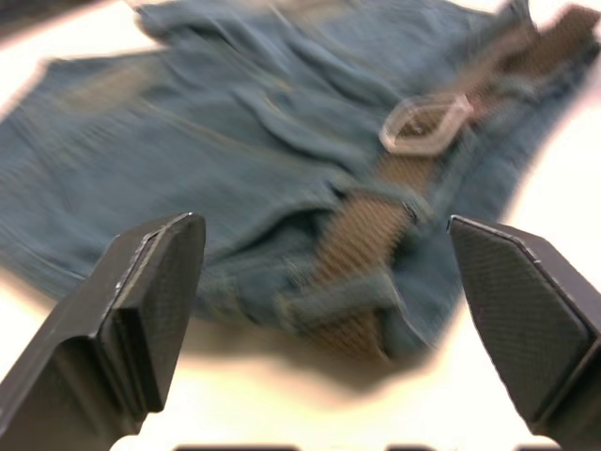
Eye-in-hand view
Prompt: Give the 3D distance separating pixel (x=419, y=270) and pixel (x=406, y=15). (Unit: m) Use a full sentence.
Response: Pixel (x=419, y=270) and pixel (x=406, y=15) sit about 0.346 m from each other.

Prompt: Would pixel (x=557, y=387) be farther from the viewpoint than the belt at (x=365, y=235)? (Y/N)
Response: N.

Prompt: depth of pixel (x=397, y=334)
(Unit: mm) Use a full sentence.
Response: Pixel (x=397, y=334) appears at a camera distance of 147 mm.

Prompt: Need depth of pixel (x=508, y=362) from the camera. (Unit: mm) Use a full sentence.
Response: The z-distance from the camera to pixel (x=508, y=362) is 77 mm.

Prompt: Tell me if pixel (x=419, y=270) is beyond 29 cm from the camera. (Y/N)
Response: N.

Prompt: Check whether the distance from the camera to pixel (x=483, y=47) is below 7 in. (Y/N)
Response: N.

